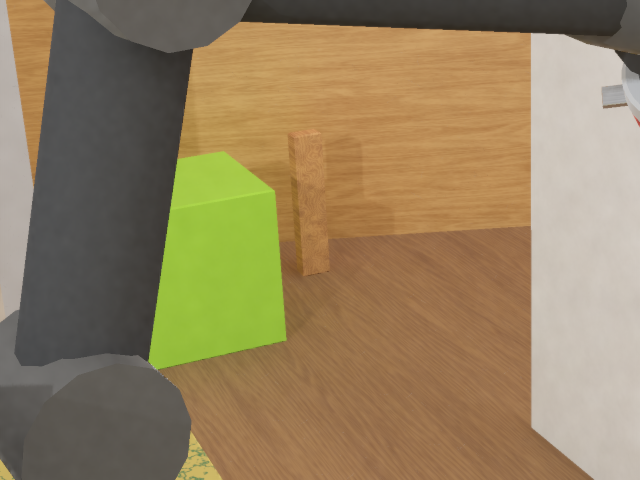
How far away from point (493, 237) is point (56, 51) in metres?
3.018

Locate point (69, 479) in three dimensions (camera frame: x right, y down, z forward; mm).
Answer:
(-141, 135, 700)

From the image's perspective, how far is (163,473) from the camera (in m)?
0.732

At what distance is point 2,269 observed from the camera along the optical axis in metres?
2.737

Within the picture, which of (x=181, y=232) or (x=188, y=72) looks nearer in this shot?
(x=188, y=72)

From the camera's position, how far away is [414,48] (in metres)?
3.508

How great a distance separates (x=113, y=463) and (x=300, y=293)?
102.88 inches

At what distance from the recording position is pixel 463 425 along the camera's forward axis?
2607 mm

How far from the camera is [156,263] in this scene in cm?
72.1

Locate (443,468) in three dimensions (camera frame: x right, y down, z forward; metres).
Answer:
(0.243, 0.450, 2.452)

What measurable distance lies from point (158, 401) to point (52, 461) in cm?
6.8

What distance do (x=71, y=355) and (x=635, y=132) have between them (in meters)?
1.509

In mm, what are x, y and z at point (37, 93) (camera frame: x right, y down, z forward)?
(-801, -415, 3526)

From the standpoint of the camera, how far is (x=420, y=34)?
137.59 inches

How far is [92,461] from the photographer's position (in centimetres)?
70.5

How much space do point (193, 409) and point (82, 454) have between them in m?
2.066

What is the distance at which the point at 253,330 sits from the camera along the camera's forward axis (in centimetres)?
300.2

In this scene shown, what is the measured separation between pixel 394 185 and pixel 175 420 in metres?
2.950

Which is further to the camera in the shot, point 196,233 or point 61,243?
point 196,233

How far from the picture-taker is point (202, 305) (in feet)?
9.612

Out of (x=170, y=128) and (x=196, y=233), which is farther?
(x=196, y=233)
